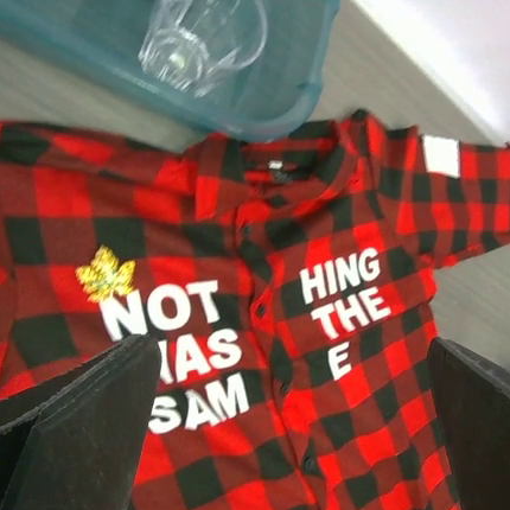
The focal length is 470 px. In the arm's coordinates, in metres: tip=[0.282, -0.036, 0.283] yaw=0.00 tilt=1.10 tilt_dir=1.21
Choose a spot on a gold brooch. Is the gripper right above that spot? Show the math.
Gold brooch: at (103, 279)
Spot straight below the gripper: (103, 341)
Error right in the image: about -0.002 m
Error up in the image: about 0.049 m
Image right, in the arm's axes = (cos(yaw), sin(yaw)) = (cos(0.00), sin(0.00)) = (1.000, 0.000)
Image up, in the arm's axes = (-sin(yaw), cos(yaw)) = (0.000, 1.000)
Move = error right * image right + error up * image up = -0.002 * (1.000, 0.000) + 0.049 * (0.000, 1.000) = (-0.002, 0.049) m
Target = tip + move = (0.282, -0.036) + (-0.002, 0.049) = (0.280, 0.013) m
Distance to move = sqrt((-0.002)^2 + 0.049^2) = 0.049 m
Lined up (within 0.02 m)? 0.049 >= 0.02, so no
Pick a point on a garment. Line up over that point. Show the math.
Garment: at (276, 261)
Spot straight below the gripper: (103, 341)
Error right in the image: about 0.151 m
Error up in the image: about 0.076 m
Image right, in the arm's axes = (cos(yaw), sin(yaw)) = (cos(0.00), sin(0.00)) = (1.000, 0.000)
Image up, in the arm's axes = (-sin(yaw), cos(yaw)) = (0.000, 1.000)
Move = error right * image right + error up * image up = 0.151 * (1.000, 0.000) + 0.076 * (0.000, 1.000) = (0.151, 0.076) m
Target = tip + move = (0.282, -0.036) + (0.151, 0.076) = (0.433, 0.040) m
Distance to move = sqrt(0.151^2 + 0.076^2) = 0.169 m
Lined up before moving (within 0.02 m)? 0.169 >= 0.02, so no
